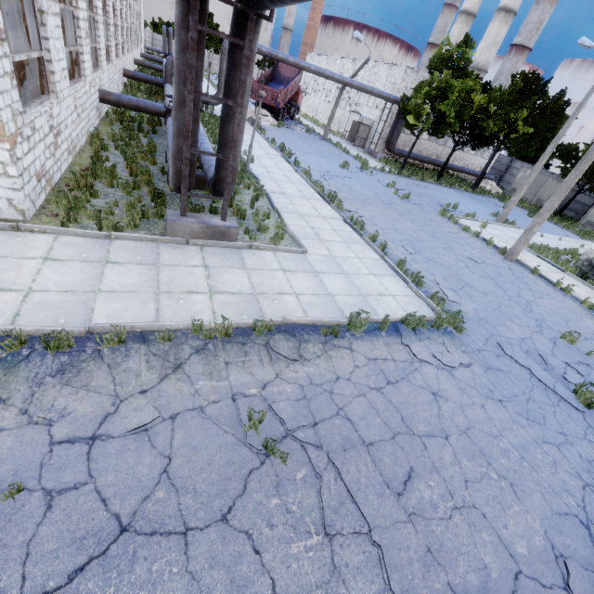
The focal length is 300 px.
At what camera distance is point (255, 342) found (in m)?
5.57

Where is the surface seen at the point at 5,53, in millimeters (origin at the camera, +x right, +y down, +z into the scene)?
(-5413, -4518, 5508)

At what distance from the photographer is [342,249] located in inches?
395

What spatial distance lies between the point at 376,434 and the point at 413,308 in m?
4.40

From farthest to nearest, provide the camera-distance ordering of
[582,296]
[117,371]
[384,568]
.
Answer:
[582,296] > [117,371] > [384,568]

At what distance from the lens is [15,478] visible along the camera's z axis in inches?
122

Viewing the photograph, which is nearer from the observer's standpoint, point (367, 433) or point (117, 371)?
point (117, 371)

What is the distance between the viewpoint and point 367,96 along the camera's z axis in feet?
108

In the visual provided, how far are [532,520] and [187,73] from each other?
9441 mm

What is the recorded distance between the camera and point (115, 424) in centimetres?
377

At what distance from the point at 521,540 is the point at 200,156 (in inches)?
481

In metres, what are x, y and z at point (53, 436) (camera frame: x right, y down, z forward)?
(-2.86, 1.64, 3.49)

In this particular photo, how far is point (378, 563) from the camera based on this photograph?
3.37 metres

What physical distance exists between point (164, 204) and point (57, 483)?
7.41m

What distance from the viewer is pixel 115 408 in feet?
12.9

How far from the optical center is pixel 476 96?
78.8 feet

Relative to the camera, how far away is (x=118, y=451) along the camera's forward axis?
3.55 m

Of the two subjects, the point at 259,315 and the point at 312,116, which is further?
the point at 312,116

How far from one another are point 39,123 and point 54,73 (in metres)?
2.19

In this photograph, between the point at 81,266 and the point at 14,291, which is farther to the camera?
the point at 81,266

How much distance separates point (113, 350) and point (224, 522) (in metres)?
2.94

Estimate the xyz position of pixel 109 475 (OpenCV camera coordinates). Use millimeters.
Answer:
(-2103, 2009, 3340)

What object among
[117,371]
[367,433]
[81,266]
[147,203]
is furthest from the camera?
[147,203]
